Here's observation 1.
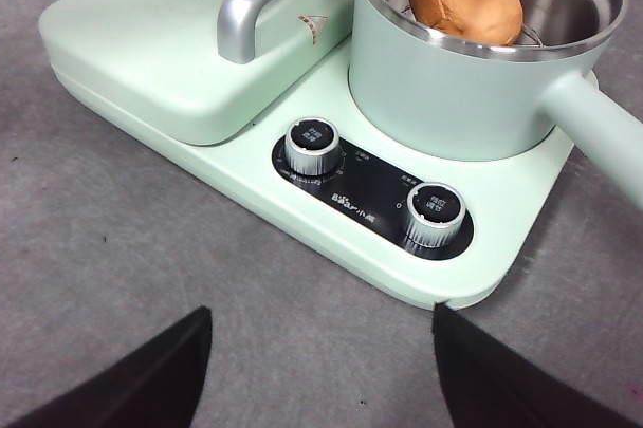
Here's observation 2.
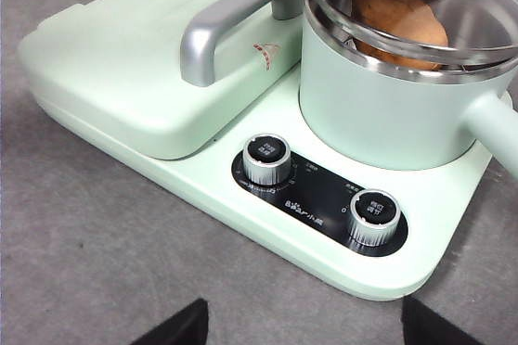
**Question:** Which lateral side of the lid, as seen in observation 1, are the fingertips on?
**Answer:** Right

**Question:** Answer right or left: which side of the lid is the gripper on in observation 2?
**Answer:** Left

